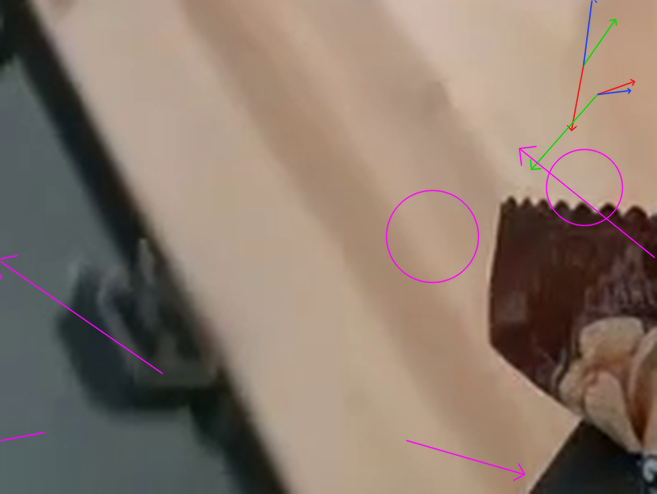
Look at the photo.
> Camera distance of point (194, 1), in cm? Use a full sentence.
Point (194, 1) lies at roughly 50.6 centimetres from the camera.
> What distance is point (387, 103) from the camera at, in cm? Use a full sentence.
The image puts point (387, 103) at a depth of 44.1 centimetres.
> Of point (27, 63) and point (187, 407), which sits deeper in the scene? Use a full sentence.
Between point (27, 63) and point (187, 407), the one lying at greater depth is point (27, 63).
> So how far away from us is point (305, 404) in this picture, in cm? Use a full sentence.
The z-distance from the camera to point (305, 404) is 43.5 centimetres.
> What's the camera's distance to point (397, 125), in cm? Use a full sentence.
Measured from the camera, point (397, 125) is 43.6 centimetres away.
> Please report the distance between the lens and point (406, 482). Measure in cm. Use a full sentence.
Along the camera's viewing axis, point (406, 482) is 40.4 centimetres out.
